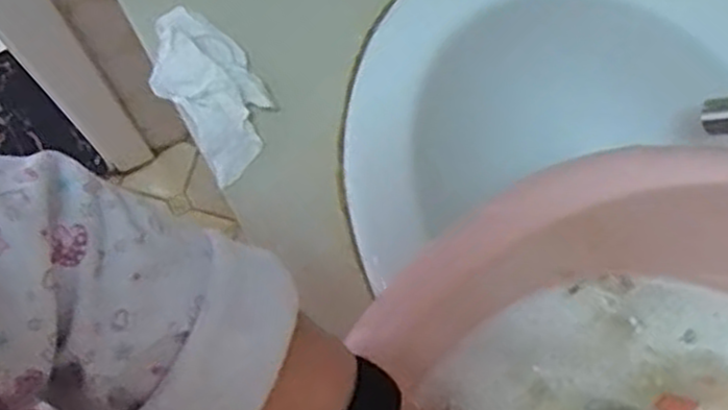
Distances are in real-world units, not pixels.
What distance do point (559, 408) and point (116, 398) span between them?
339 mm

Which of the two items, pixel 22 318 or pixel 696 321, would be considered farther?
pixel 696 321

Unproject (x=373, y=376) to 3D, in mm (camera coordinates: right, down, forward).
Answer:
(3, 73, 366)

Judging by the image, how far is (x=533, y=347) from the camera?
573 millimetres

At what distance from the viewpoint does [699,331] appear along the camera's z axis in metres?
0.587

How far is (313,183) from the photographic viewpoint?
0.624 metres

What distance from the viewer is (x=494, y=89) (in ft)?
2.135

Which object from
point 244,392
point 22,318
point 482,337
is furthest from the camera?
point 482,337

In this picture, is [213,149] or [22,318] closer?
[22,318]

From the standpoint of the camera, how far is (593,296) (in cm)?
58.6

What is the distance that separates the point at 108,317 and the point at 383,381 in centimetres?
12.8

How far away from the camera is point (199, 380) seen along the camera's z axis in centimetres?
31.3

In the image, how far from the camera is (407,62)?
2.141ft

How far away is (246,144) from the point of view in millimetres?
619

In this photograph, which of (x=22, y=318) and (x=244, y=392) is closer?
(x=22, y=318)

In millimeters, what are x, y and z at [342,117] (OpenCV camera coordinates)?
(-17, -68, 636)

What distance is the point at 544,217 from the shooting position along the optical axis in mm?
449

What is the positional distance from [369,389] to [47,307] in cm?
13.8

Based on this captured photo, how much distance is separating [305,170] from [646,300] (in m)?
0.256

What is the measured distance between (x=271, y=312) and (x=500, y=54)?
388mm

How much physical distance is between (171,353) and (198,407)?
0.078 feet

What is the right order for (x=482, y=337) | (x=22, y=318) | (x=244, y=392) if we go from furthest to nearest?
(x=482, y=337) > (x=244, y=392) > (x=22, y=318)

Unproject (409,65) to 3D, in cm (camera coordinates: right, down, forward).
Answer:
(3.5, -11.2, 65.3)
